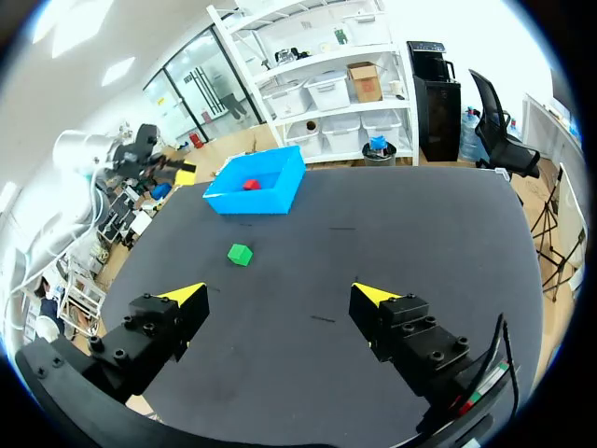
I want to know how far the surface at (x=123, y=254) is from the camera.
Around 259 centimeters.
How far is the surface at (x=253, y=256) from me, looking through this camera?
It's roughly 37 centimeters from the lens.
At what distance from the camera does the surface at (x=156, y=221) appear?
Roughly 67 centimeters.
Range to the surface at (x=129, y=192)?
Approximately 301 centimeters.
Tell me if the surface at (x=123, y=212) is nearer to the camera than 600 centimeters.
yep
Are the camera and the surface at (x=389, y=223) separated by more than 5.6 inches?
yep
